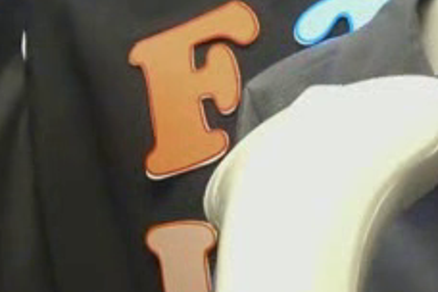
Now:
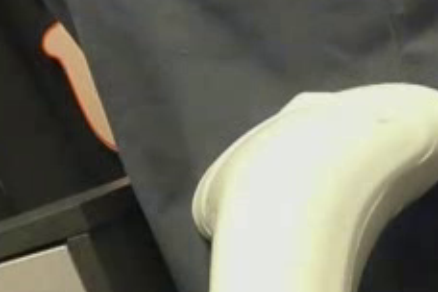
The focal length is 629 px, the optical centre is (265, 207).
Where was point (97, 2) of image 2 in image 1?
out of view
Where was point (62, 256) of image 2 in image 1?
out of view
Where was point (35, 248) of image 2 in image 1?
out of view
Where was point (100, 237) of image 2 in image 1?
out of view
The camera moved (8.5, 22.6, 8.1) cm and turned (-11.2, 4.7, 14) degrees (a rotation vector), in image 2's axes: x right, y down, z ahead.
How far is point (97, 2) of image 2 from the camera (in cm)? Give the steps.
Match in image 1: out of view, so can't triangulate
Estimated depth ~ 28.5 cm
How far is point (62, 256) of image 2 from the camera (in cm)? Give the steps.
Match in image 1: out of view, so can't triangulate
Estimated depth ~ 33.6 cm
